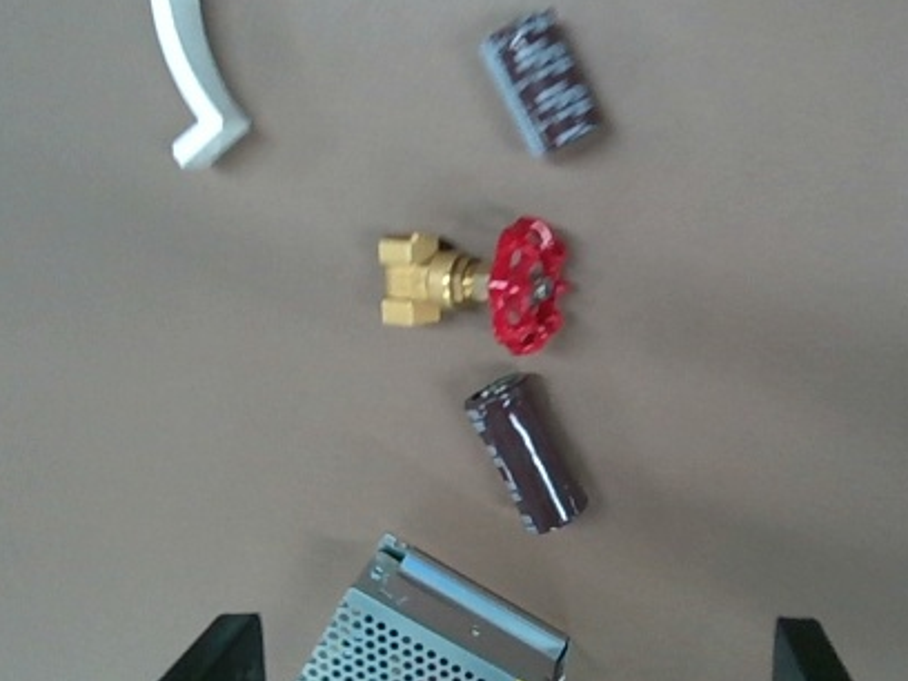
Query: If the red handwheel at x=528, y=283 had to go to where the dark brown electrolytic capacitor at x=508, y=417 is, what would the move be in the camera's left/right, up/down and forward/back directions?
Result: 1.0 cm to the left, 5.2 cm down and 3.1 cm forward
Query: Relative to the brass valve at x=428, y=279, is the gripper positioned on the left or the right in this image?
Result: right
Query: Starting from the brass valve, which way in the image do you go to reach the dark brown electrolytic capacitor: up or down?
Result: down
